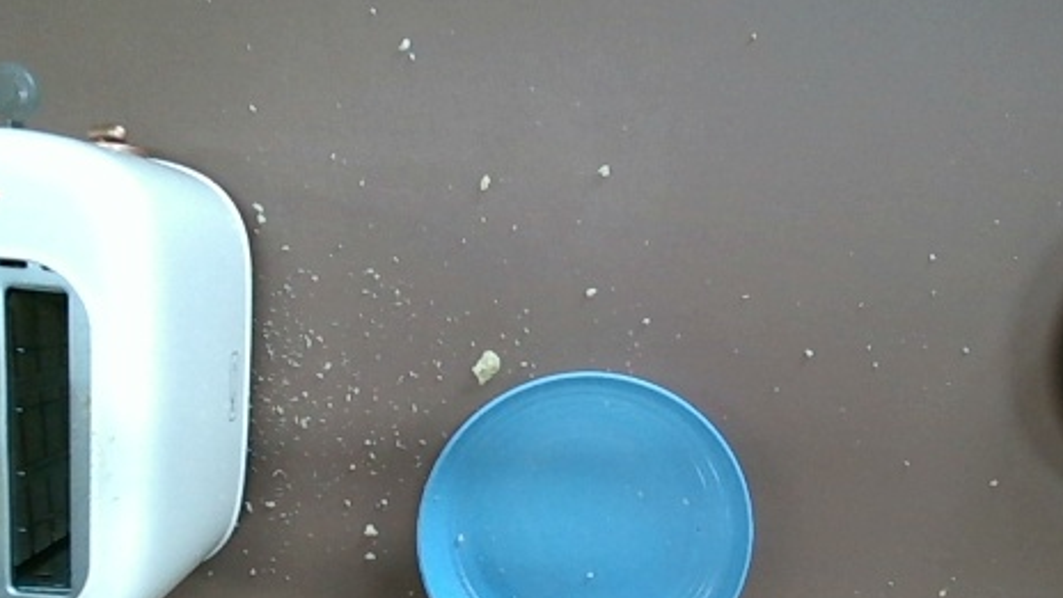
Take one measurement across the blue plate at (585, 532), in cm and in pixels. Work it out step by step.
Actual size: about 19.8 cm
Edge pixels: (418, 533), (752, 533)
Apparent size = 752 - 418 = 334 px
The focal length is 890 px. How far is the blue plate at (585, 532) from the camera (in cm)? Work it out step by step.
Depth = focal length * actual size / apparent size = 890 * 19.8 / 334 = 52.8 cm
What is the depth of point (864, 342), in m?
0.534
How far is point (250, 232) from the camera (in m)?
0.504
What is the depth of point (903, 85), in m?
0.508
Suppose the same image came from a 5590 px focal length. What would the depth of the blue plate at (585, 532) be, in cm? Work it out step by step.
Depth = focal length * actual size / apparent size = 5590 * 19.8 / 334 = 331.4 cm
